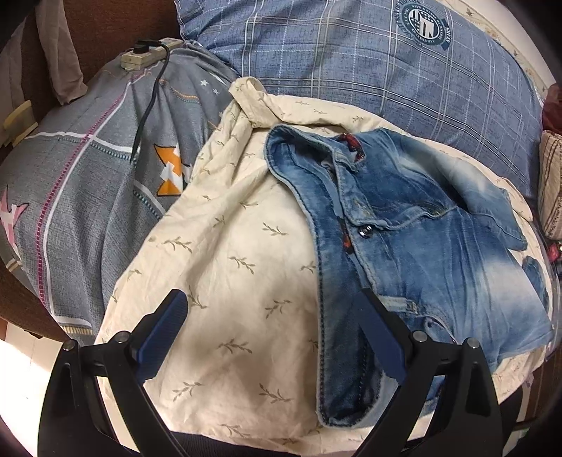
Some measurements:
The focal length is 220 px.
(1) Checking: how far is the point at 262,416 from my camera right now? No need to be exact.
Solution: 0.11 metres
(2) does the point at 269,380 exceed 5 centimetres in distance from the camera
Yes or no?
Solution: yes
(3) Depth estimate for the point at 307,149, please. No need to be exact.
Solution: 0.26 metres
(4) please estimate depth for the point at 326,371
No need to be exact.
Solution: 0.13 metres
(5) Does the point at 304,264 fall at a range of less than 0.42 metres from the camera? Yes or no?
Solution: yes
